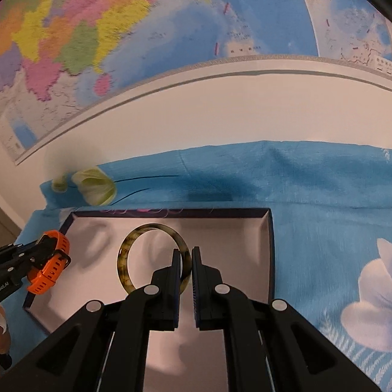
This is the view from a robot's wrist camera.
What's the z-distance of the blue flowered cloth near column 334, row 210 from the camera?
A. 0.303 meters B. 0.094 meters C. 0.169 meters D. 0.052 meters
C. 0.169 meters
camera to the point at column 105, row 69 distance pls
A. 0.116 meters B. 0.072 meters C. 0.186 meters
C. 0.186 meters
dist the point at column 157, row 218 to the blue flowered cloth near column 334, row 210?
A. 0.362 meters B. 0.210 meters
B. 0.210 meters
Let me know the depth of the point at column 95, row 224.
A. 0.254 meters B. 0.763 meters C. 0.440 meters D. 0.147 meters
A. 0.254 meters
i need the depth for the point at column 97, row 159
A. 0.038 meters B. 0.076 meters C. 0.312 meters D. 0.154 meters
C. 0.312 meters
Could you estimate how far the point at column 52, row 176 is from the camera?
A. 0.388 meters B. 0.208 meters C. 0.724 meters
A. 0.388 meters
